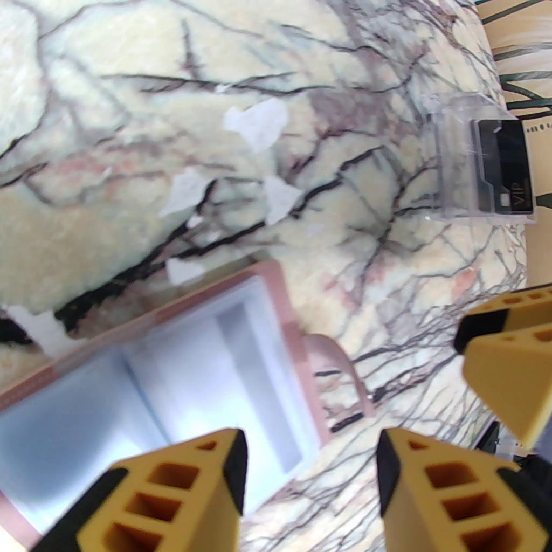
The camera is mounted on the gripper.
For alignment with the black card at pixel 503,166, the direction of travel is right.
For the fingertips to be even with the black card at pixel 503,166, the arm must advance 0.220m.
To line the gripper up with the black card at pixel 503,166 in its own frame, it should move 0.183m right and 0.035m up.
